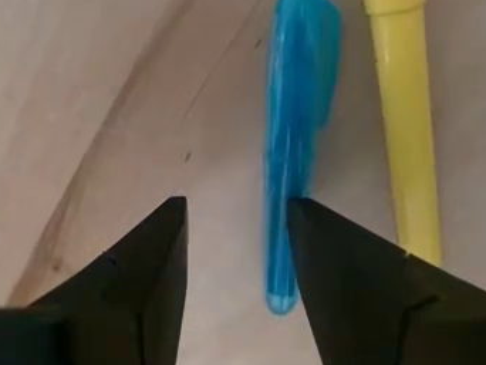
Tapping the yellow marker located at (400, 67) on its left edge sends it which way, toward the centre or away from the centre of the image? Away from the centre
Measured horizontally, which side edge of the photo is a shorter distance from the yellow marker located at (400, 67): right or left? Right
